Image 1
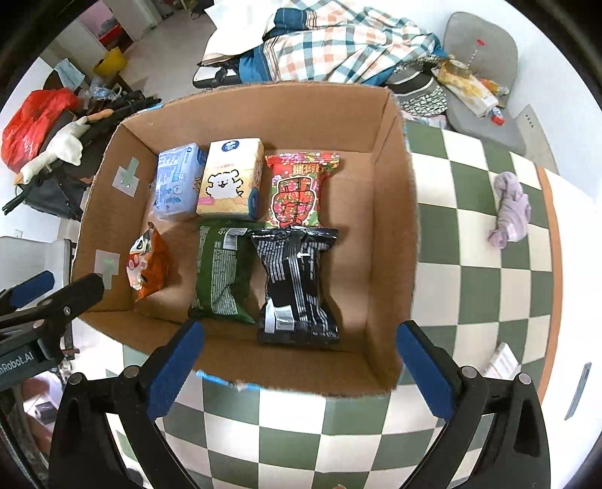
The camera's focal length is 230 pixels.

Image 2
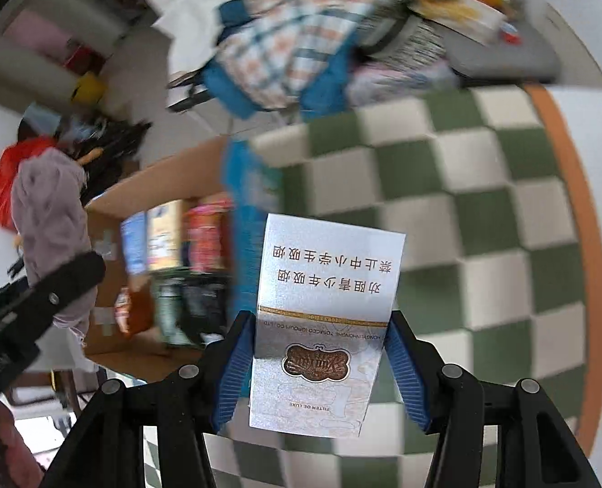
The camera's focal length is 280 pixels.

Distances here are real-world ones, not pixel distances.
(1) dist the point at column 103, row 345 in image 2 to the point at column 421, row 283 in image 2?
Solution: 19.3 in.
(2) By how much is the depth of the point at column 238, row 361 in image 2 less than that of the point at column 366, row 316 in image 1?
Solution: 5.6 in.
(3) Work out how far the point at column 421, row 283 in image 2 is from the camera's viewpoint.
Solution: 11.0 in.
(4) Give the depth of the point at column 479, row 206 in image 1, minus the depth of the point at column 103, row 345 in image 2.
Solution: -4.6 in.
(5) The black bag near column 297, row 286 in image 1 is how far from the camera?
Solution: 8.3 in.
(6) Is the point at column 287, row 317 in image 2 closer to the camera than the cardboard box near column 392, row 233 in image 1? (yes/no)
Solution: Yes.
